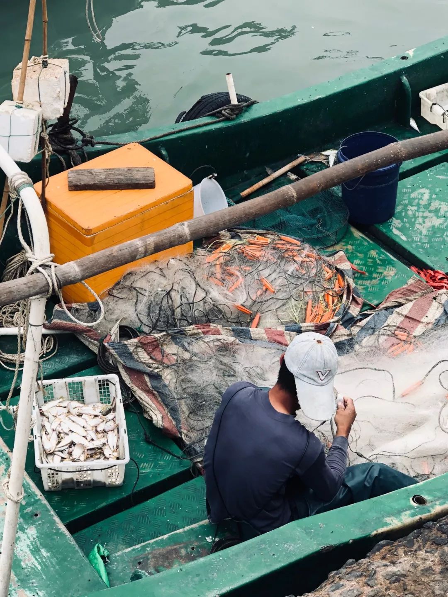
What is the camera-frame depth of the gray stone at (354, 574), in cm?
290.0
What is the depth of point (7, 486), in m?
2.918
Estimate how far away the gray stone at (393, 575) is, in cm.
286.7
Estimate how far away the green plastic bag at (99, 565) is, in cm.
355.7
